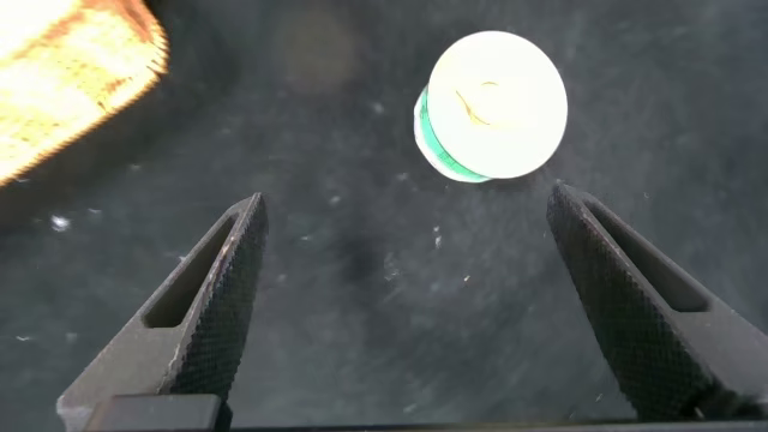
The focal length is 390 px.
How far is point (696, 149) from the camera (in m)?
0.230
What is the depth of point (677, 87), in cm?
23.1
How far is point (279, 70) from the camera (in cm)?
19.6
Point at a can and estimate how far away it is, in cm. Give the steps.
Pixel: (492, 106)
Edges: (430, 80), (559, 144)
Size in the image = sqrt((559 - 430)**2 + (144 - 80)**2) = 144 px
Real size ~ 6.6 cm
Depth = focal length * real size / size in the image = 390 * 6.6 / 144 = 17.9 cm
